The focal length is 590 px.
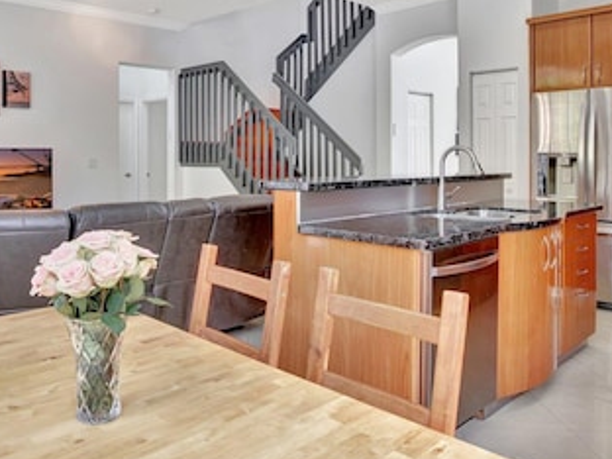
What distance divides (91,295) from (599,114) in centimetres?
475

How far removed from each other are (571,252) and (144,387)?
9.56 feet

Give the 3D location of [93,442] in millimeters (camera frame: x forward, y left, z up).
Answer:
(1047, 381, -376)

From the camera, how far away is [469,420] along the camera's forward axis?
2854 millimetres

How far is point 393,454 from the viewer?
1066 mm

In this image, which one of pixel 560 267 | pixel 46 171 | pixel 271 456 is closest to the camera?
pixel 271 456

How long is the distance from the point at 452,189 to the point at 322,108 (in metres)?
3.48

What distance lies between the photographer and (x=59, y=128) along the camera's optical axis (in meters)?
6.37

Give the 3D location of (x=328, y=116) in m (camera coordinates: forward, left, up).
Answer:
(6.99, -0.24, 1.35)

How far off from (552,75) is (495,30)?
65 cm

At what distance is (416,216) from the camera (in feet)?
10.6

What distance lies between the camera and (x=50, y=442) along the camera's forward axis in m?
1.04

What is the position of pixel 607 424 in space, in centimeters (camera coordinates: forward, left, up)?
(294, -133, -86)

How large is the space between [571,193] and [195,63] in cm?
472

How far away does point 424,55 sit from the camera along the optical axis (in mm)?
7499

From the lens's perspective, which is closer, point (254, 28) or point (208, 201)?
point (208, 201)

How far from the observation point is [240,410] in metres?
1.19

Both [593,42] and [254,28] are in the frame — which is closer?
[593,42]

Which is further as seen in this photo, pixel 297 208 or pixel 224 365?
pixel 297 208

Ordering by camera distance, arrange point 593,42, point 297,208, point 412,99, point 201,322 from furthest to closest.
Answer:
point 412,99 > point 593,42 > point 297,208 > point 201,322

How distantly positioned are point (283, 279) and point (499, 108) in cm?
456

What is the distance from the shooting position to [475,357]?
2682 millimetres

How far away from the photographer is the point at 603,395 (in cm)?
327
